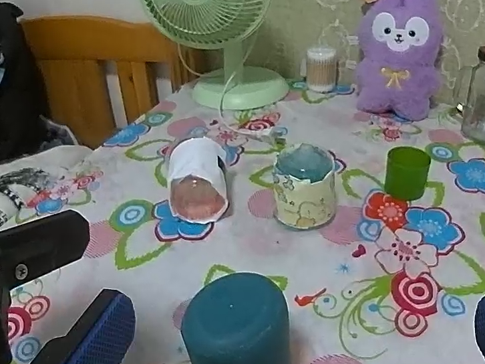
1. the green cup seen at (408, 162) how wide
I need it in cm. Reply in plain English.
The green cup seen at (408, 162) is approximately 4.8 centimetres in width.
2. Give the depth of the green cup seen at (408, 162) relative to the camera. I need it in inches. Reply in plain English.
Along the camera's viewing axis, the green cup seen at (408, 162) is 19.1 inches out.
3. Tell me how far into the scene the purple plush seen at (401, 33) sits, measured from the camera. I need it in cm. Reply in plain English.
The estimated depth of the purple plush seen at (401, 33) from the camera is 60.8 centimetres.
